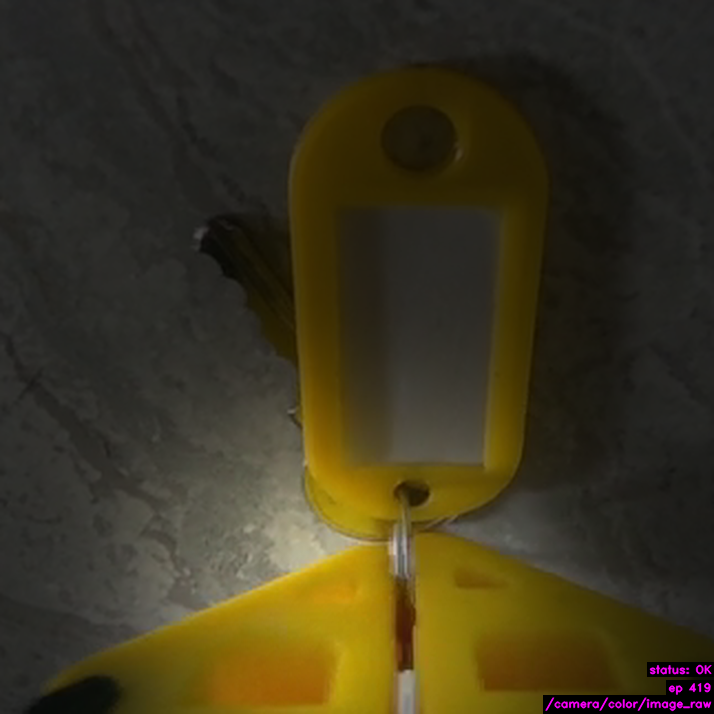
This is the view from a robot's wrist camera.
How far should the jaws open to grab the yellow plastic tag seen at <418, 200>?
Something like 2.2 centimeters.
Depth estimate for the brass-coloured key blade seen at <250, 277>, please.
8.0 centimeters from the camera.
